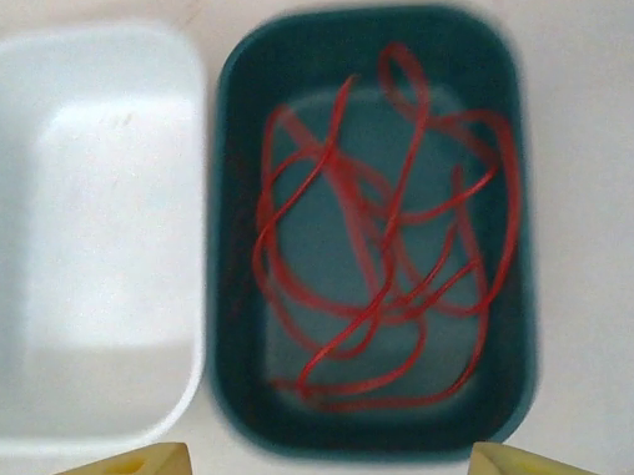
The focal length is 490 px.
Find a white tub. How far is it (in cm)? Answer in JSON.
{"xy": [65, 231], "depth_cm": 33.9}
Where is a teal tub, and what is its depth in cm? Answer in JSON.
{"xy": [225, 243], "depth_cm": 27.1}
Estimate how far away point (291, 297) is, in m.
0.31
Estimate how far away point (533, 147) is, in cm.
31.4
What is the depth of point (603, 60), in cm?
31.6
